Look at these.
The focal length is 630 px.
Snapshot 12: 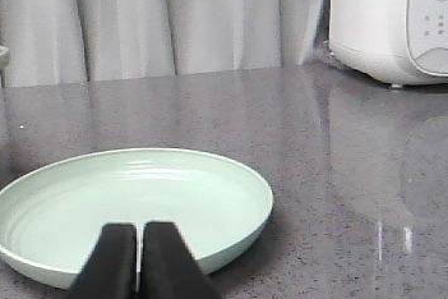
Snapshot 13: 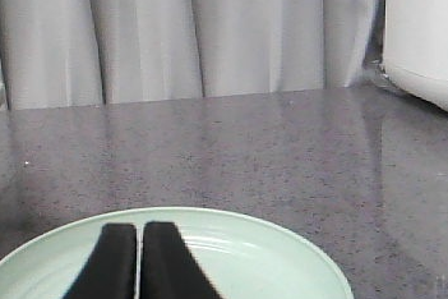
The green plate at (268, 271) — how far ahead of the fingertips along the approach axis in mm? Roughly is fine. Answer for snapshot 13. 205 millimetres
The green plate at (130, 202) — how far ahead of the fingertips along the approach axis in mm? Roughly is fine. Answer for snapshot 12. 321 millimetres
